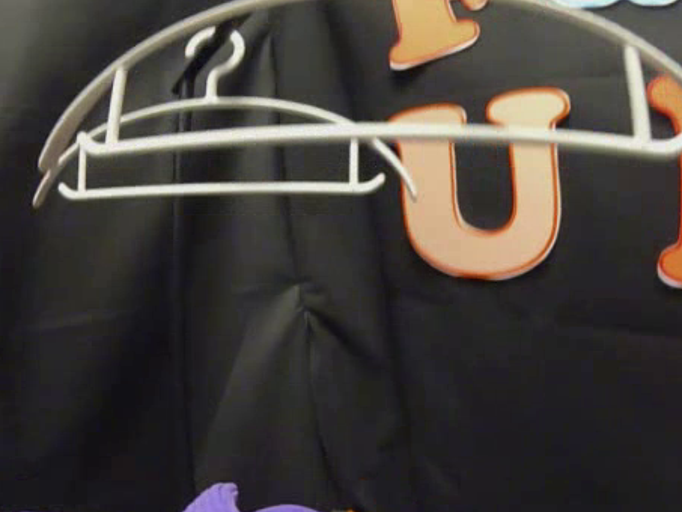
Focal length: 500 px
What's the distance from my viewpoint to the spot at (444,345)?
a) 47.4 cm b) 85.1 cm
b
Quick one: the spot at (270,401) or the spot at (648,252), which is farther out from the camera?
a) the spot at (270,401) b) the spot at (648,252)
a
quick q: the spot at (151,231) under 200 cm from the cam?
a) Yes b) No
a
